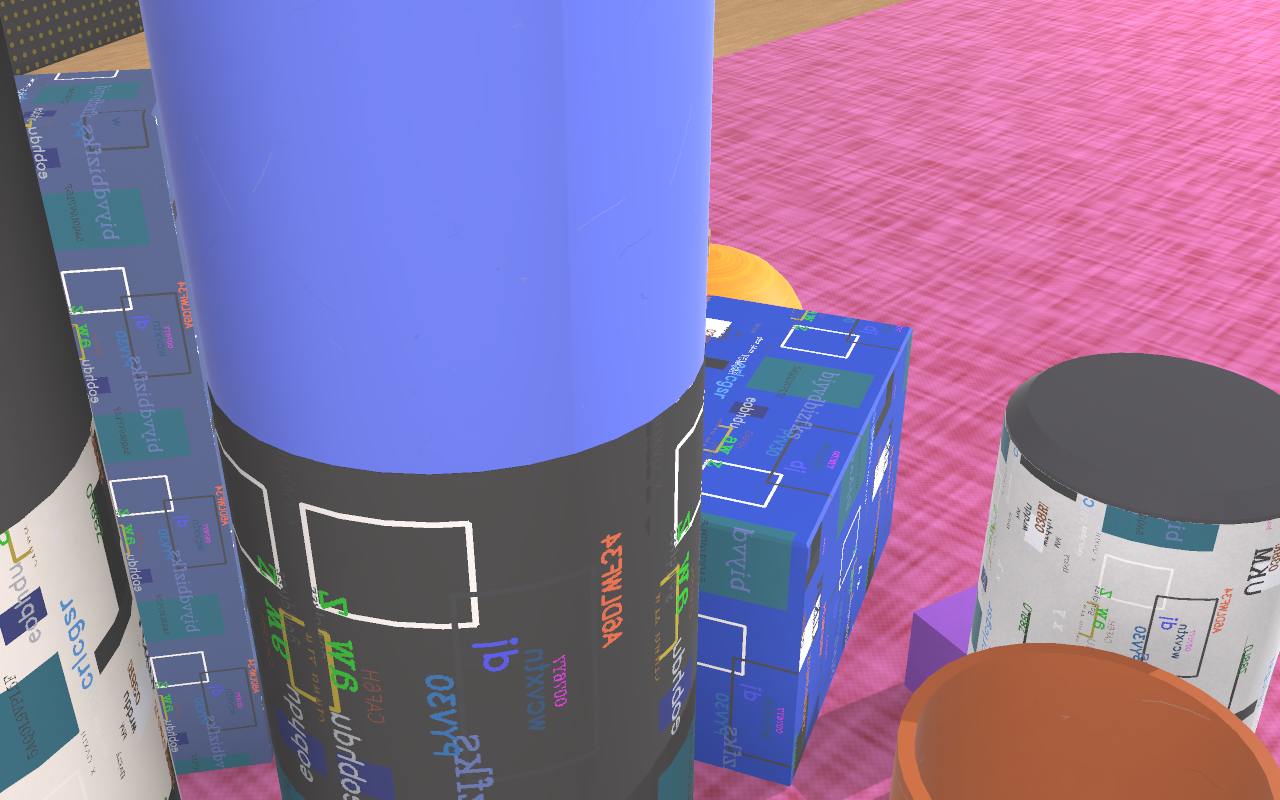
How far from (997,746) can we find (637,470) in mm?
109

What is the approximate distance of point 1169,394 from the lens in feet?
0.96

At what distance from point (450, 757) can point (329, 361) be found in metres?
0.08

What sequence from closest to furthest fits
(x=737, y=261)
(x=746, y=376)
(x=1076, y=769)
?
(x=1076, y=769), (x=746, y=376), (x=737, y=261)

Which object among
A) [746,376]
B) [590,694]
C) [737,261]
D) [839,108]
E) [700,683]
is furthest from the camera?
[839,108]

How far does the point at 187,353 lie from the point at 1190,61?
870 millimetres

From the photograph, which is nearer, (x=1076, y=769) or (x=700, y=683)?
(x=1076, y=769)

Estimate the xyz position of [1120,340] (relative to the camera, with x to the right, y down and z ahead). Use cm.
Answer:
(20.9, -2.6, 58.4)

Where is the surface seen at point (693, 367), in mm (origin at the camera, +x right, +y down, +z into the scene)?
(9, -5, 227)

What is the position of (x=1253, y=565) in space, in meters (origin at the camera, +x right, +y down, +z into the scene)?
(0.121, 0.033, 0.264)

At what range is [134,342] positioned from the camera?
0.30 m

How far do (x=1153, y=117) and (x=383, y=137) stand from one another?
0.78 meters

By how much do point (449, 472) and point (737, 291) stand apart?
279 mm

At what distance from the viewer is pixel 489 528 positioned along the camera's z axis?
209 mm

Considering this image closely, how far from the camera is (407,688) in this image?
224 millimetres

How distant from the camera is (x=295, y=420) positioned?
0.20 metres

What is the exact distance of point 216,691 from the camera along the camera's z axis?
348 mm

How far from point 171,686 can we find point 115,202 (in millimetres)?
131

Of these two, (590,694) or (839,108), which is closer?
(590,694)

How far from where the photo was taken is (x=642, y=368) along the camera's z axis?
0.21 meters

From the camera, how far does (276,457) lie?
8.29 inches

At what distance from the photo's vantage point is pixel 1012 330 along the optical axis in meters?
0.59
